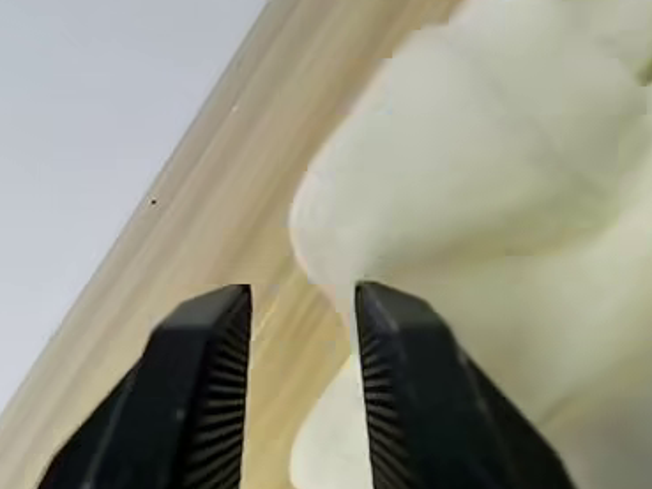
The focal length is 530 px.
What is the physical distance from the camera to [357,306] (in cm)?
8.9

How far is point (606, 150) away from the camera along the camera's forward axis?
4.62 inches

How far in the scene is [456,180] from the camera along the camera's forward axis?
0.108m

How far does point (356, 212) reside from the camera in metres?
0.109

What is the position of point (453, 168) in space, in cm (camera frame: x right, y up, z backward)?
(2.5, 1.5, -10.8)

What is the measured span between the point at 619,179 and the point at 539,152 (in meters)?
0.021

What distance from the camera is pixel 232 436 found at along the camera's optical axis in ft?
0.249

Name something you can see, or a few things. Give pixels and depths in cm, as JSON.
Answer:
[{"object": "T-shirt", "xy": [507, 166], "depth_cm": 10.9}]

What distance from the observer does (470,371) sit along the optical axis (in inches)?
2.70

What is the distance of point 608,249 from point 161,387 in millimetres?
99

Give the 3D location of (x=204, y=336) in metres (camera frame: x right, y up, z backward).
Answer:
(-0.016, -0.012, -0.071)

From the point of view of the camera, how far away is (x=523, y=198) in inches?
4.36

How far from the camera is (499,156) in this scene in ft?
0.359
